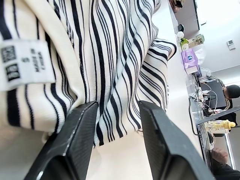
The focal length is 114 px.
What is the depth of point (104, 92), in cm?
10.5
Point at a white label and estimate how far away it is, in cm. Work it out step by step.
Position in the image: (18, 63)
Endpoints: (27, 39), (27, 83)
Apparent size = 83 − 39 = 44 px
Physical size ≈ 2.3 cm
Depth = focal length × physical size ÷ apparent size = 114 × 2.3 ÷ 44 = 6.0 cm
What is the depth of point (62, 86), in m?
0.075
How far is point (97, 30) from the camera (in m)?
0.103
